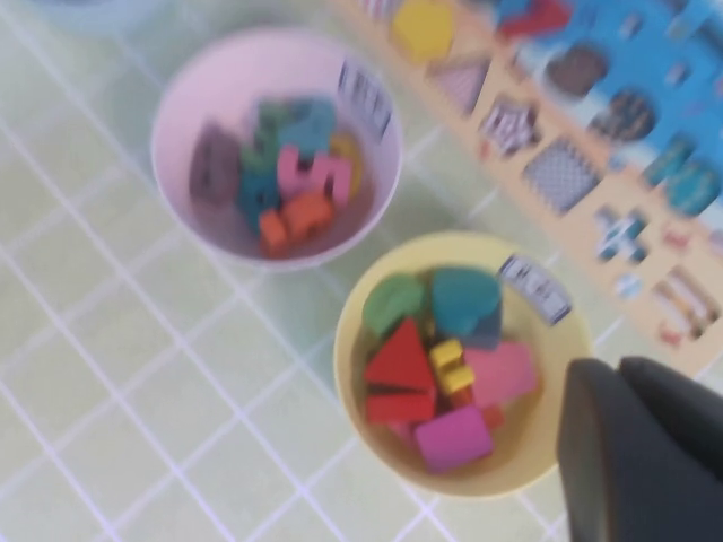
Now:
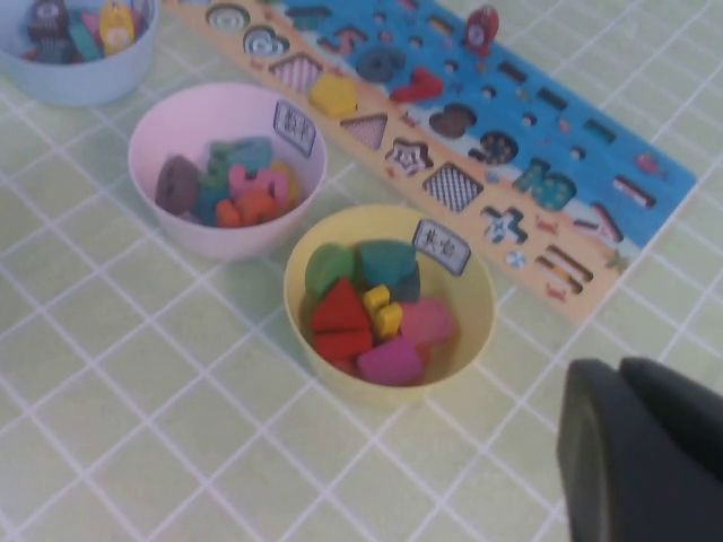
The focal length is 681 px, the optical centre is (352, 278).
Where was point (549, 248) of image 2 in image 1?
[673, 272]
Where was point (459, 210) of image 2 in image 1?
[564, 210]
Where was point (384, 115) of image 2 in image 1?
[486, 58]
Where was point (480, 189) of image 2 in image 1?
[598, 179]
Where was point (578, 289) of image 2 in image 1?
[698, 333]
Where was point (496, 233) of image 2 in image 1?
[607, 245]
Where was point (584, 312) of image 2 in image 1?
[698, 364]
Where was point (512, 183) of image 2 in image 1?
[641, 172]
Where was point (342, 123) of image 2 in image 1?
[430, 69]
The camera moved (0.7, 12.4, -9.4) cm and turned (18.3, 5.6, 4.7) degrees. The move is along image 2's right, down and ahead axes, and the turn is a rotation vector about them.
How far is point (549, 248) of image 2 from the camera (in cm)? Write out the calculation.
Same point in image 1: (673, 272)
Lens distortion: small
With the camera's turn undone = (673, 272) rotated by (-18.3, -5.6, -4.7) degrees = (614, 468)
Shift in y = 468 − 248 = 220 px
Pixels from centre = 468 − 278 = 190 px
Depth = (focal length × move down − pixels from centre × move ahead) ÷ shift = (681 × 12.4 − 190 × (-9.4)) ÷ 220 = (8444.4 − (-1786)) ÷ 220 = 10230.4 ÷ 220 = 46.5 cm
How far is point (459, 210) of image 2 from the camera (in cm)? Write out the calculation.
Same point in image 1: (564, 210)
Lens distortion: small
With the camera's turn undone = (564, 210) rotated by (-18.3, -5.6, -4.7) degrees = (498, 415)
Shift in y = 415 − 210 = 205 px
Pixels from centre = 415 − 278 = 137 px
Depth = (focal length × move down − pixels from centre × move ahead) ÷ shift = (681 × 12.4 − 137 × (-9.4)) ÷ 205 = (8444.4 − (-1287.8)) ÷ 205 = 9732.2 ÷ 205 = 47.5 cm
